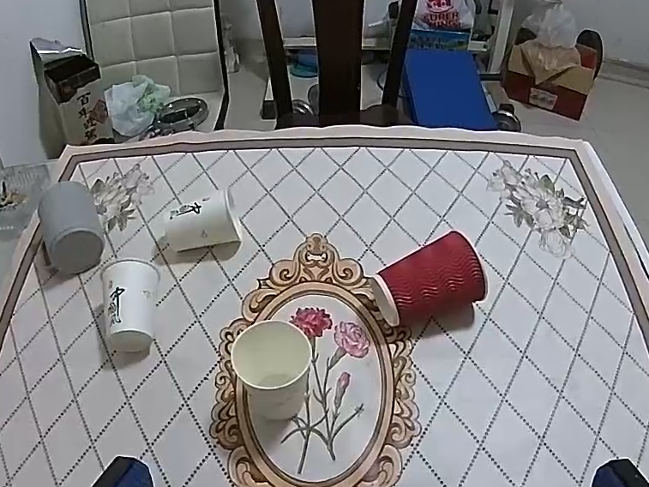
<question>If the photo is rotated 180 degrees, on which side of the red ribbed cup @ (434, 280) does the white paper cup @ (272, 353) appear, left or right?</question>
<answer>Right</answer>
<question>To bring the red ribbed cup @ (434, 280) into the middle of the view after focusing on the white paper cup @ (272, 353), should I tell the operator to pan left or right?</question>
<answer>Right</answer>
